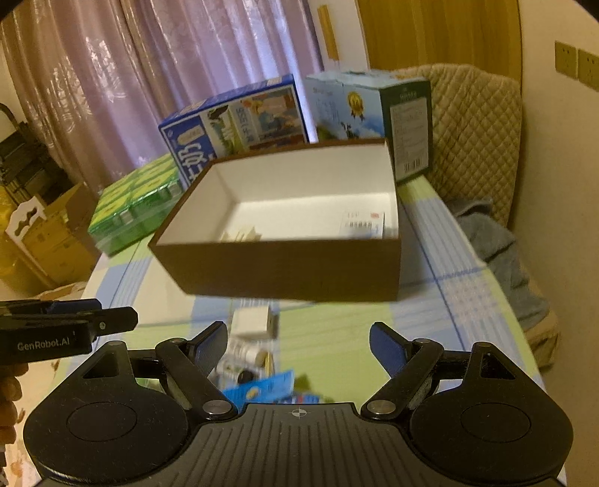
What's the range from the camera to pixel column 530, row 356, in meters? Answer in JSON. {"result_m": 0.24}
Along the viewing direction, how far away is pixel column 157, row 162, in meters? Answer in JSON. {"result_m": 0.68}
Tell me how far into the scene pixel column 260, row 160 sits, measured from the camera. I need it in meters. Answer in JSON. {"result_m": 0.50}
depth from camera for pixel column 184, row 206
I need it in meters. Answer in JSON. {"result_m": 0.44}
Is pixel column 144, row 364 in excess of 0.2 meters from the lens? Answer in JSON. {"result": false}
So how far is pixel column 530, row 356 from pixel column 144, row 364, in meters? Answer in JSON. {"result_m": 0.38}
